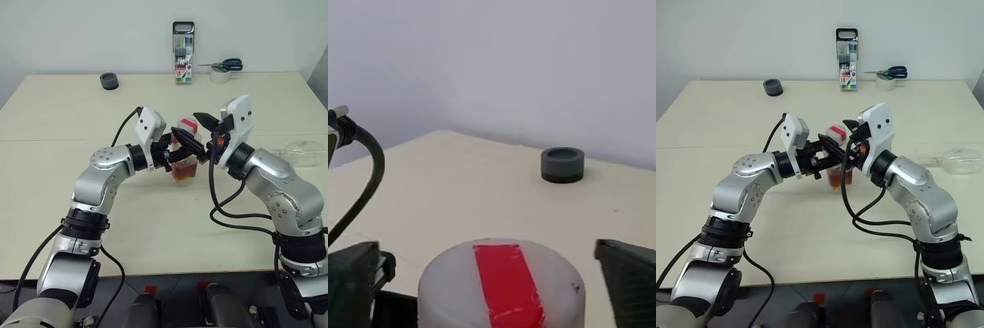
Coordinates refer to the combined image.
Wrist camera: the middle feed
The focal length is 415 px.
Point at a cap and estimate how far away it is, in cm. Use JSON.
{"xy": [501, 315], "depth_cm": 8.1}
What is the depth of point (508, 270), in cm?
9.3
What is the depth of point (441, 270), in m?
0.10
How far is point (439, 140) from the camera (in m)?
0.81
